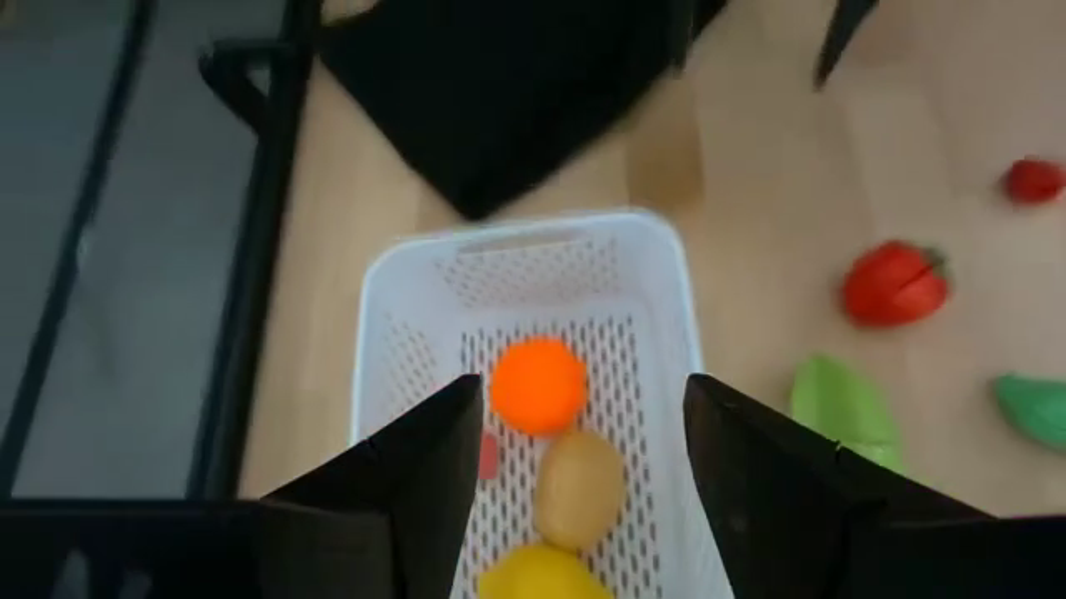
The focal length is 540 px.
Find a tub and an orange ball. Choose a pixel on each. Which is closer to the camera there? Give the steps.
Tub: at (417, 333), depth ≈ 29.9 cm
Orange ball: at (540, 386), depth ≈ 27.1 cm
Comparison: 27.1 < 29.9
Closer to the camera: orange ball
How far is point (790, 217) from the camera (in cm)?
32.2
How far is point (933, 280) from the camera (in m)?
0.258
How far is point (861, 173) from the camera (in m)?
0.324
